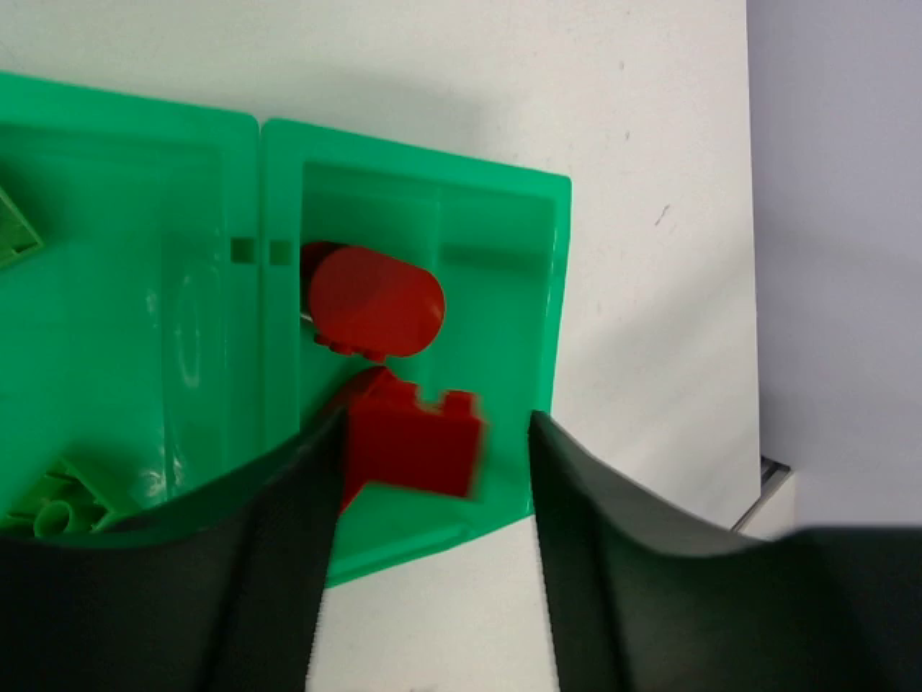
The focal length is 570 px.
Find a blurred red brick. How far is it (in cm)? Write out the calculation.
Position in the image: (412, 438)
Edges: (347, 439), (482, 449)
Size in pixels = √((482 − 347)² + (449 − 439)²) = 135 px
True size ≈ 3.4 cm
Depth = focal length × true size / size in pixels = 570 × 3.4 / 135 = 14.4 cm
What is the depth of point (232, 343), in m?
0.152
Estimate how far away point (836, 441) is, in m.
0.528
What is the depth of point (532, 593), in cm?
37.6
